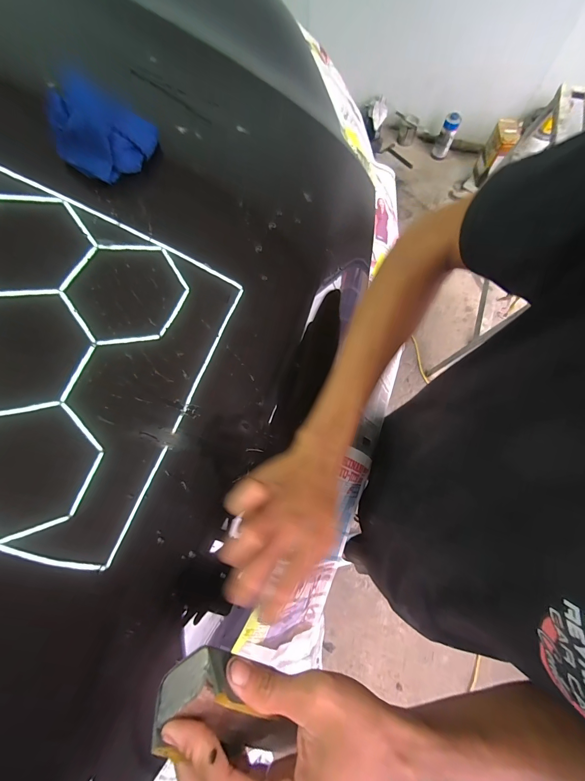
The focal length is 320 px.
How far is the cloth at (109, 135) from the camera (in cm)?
33.1
